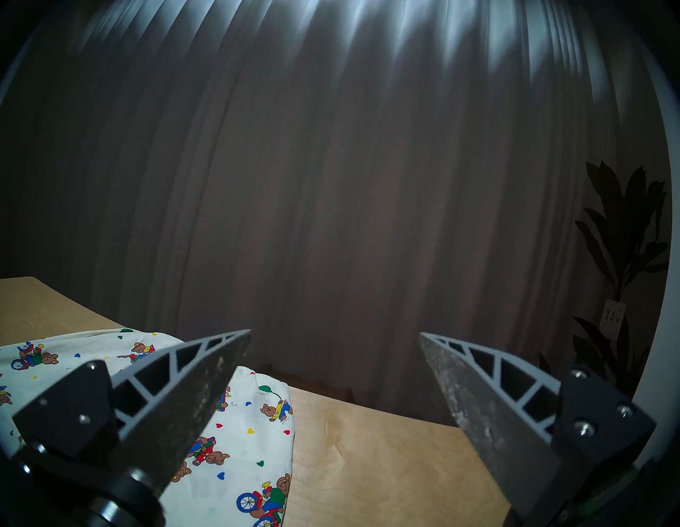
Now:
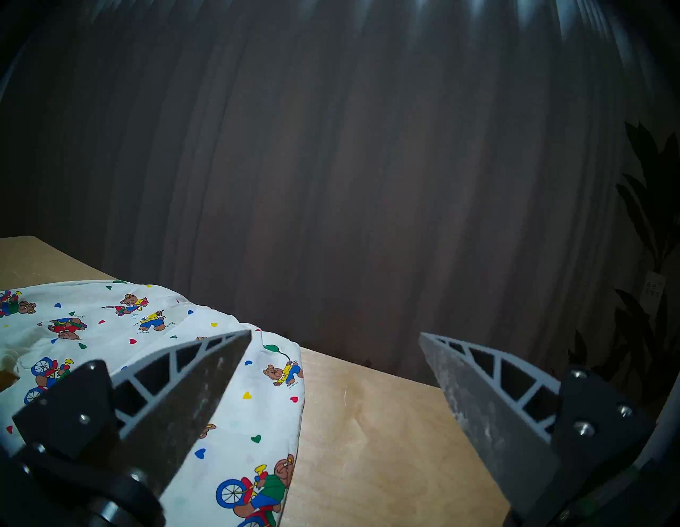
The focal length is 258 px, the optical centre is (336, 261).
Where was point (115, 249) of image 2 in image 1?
[103, 283]
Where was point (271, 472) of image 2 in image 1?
[274, 486]
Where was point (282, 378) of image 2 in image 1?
[275, 415]
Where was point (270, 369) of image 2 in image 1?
[265, 408]
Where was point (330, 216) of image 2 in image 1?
[312, 254]
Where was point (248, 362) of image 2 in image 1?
[248, 403]
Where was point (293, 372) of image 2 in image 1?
[285, 410]
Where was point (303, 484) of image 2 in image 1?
[297, 494]
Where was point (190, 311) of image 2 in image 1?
hidden
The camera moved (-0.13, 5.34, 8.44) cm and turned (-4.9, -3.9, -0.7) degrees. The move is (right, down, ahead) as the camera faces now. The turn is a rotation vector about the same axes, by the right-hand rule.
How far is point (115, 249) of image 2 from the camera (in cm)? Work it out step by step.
In image 1: (103, 283)
Lens distortion: too large to triangulate
Estimated depth ≈ 115.8 cm
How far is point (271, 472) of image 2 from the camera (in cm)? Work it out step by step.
In image 1: (274, 486)
Lens distortion: too large to triangulate
Estimated depth ≈ 17.2 cm
